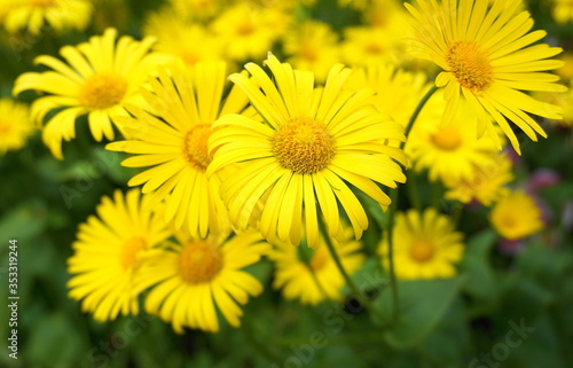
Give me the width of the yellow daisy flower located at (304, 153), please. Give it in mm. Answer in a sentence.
Side to side, the width of the yellow daisy flower located at (304, 153) is about 57 mm.
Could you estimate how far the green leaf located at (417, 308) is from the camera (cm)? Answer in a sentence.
From where the picture was taken, the green leaf located at (417, 308) is about 29.8 cm away.
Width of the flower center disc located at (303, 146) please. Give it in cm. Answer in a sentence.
The breadth of the flower center disc located at (303, 146) is about 1.9 cm.
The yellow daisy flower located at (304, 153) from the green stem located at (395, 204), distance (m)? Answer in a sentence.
A string stretched from the yellow daisy flower located at (304, 153) to the green stem located at (395, 204) would measure 0.039 m.
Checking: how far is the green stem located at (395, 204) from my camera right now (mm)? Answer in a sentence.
The green stem located at (395, 204) sits 249 mm from the camera.
